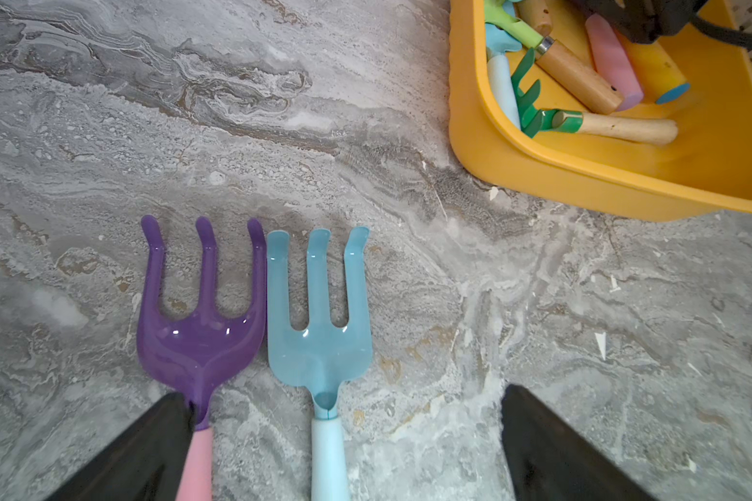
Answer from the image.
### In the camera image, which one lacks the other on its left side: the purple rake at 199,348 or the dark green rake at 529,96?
the purple rake

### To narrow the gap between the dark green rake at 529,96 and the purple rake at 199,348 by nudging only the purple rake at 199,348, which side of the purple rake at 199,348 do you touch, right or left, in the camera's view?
left

